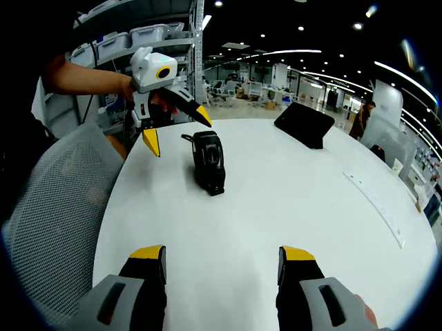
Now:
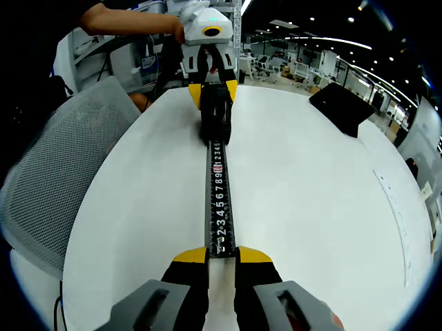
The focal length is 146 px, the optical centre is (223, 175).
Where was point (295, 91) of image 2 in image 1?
[252, 112]
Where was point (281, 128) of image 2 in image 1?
[258, 158]
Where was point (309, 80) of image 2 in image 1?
[263, 97]
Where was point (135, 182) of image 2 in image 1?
[147, 232]
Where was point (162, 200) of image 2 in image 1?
[184, 244]
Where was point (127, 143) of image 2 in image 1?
[121, 192]
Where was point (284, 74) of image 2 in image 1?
[239, 96]
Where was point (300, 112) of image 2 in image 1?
[269, 138]
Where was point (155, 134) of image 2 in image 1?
[148, 181]
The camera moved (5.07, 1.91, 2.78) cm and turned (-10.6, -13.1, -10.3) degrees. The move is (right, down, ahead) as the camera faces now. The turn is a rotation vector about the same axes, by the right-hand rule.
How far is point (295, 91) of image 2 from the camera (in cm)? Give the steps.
In image 1: (252, 112)
Lens distortion: too large to triangulate
Estimated depth ≈ 267.4 cm
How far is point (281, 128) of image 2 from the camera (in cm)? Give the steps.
In image 1: (258, 158)
Lens distortion: too large to triangulate
Estimated depth ≈ 27.5 cm
